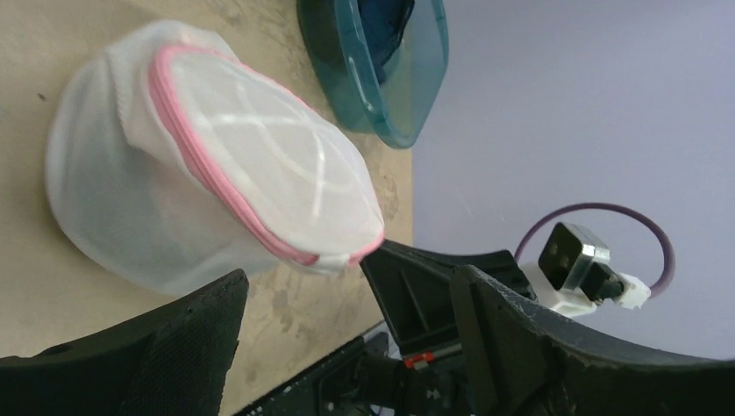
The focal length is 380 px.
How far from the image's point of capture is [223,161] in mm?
163

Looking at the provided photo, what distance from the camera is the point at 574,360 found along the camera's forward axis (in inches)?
2.65

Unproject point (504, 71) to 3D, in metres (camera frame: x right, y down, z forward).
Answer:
(0.260, -0.259, 0.709)

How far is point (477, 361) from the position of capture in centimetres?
13.1

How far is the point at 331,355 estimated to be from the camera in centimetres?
47.6

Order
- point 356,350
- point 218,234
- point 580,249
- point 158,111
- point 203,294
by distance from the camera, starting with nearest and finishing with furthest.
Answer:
point 203,294
point 158,111
point 218,234
point 580,249
point 356,350

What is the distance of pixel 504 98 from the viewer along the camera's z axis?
27.91 inches

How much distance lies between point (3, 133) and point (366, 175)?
0.635 ft

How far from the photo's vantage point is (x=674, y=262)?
582 mm

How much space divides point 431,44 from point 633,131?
1.212 ft

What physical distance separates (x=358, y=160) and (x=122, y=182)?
0.127m

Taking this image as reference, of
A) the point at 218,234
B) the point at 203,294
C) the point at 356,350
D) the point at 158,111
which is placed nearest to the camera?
the point at 203,294

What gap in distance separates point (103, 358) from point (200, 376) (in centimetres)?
4.3

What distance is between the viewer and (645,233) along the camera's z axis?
0.609 m

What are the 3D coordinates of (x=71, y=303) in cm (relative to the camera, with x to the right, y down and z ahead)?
(-17.5, 5.6, 22.3)

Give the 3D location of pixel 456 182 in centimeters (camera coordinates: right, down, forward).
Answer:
(17.7, -5.0, 74.6)

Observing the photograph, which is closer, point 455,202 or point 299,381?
point 299,381

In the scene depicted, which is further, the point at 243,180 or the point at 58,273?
the point at 58,273

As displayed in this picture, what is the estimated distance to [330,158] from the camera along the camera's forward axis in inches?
8.30

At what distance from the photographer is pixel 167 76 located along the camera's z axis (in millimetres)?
163

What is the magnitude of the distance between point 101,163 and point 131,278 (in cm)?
7.1

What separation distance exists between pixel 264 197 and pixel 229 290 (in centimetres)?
5.4
